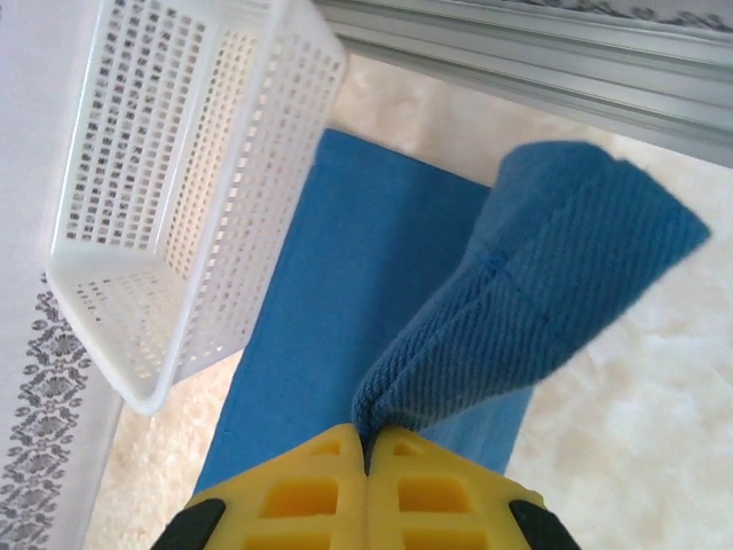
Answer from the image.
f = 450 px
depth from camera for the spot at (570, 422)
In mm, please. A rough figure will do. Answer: 254 millimeters.
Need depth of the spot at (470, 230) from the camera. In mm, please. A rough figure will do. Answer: 291 millimeters.
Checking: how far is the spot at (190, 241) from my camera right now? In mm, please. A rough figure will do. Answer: 484 millimeters.
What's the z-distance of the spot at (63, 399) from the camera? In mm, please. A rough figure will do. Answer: 558 millimeters.
